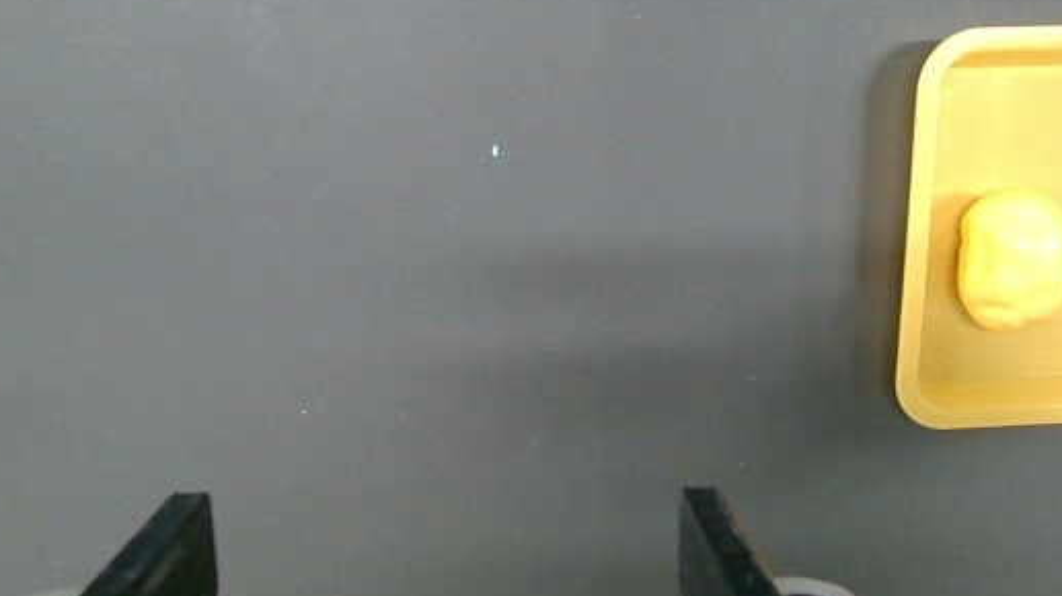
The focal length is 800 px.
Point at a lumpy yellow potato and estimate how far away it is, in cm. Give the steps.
Location: (1019, 243)
Opposite edges: (1016, 192), (1016, 327)
Apparent span = 327 − 192 = 135 px
Physical span ≈ 8.8 cm
Distance = focal length × physical span ÷ apparent span = 800 × 8.8 ÷ 135 = 52.1 cm
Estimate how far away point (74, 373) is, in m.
0.53
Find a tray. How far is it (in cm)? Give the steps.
Location: (1023, 107)
Opposite edges: (1022, 27), (1022, 422)
Apparent span = 422 − 27 = 395 px
Physical span ≈ 26.6 cm
Distance = focal length × physical span ÷ apparent span = 800 × 26.6 ÷ 395 = 53.9 cm
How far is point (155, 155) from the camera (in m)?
0.50
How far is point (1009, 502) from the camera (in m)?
0.58
